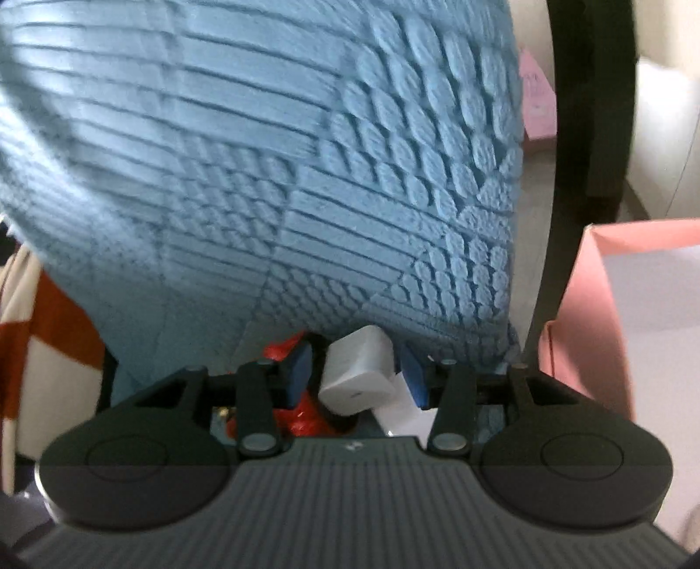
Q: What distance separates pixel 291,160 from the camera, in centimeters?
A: About 8.6 centimeters.
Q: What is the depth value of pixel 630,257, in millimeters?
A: About 101 millimeters.
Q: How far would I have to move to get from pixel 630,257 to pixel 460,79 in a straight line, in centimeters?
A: About 10.6 centimeters.
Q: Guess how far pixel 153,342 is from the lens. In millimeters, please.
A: About 207 millimeters.
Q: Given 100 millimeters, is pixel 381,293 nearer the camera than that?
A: No.
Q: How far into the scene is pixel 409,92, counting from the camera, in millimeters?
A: About 68 millimeters.
